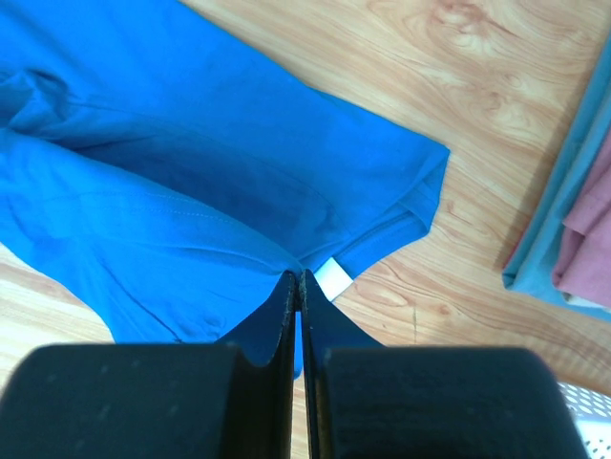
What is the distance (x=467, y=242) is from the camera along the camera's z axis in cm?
27.5

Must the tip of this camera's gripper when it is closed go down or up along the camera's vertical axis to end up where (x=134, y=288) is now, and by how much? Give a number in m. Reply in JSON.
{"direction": "down", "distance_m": 0.022}

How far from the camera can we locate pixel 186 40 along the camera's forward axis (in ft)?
0.737

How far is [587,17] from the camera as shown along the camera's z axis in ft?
0.769

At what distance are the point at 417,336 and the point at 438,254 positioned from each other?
0.070 metres

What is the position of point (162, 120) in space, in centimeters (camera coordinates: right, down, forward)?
(-8.9, -6.9, 23.6)

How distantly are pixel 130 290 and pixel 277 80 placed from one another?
0.175 metres

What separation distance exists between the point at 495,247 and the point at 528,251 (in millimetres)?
24

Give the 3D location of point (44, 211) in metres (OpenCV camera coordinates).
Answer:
(-0.169, -0.011, 0.241)

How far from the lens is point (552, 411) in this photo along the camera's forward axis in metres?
0.031

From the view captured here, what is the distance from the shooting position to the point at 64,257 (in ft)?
0.838

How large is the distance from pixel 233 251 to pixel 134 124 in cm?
10.4

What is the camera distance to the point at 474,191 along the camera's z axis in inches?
10.39

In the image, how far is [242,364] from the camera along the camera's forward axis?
3.5cm

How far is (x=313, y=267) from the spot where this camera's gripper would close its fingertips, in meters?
0.119

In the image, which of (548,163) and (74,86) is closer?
(74,86)

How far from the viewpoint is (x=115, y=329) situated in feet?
0.896

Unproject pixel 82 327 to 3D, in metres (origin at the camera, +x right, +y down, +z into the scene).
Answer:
(-0.168, 0.076, 0.281)

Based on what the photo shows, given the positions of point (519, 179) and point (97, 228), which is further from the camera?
point (519, 179)

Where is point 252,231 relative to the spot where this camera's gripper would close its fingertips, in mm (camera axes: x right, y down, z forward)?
(-30, -18, 86)

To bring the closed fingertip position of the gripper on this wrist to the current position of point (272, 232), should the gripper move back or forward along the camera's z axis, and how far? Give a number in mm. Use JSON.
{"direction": "forward", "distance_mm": 111}

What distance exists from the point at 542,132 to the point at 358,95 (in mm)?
132

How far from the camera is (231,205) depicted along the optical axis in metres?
0.254

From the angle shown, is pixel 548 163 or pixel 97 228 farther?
pixel 548 163

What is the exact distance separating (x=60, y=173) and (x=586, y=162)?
1.079 ft
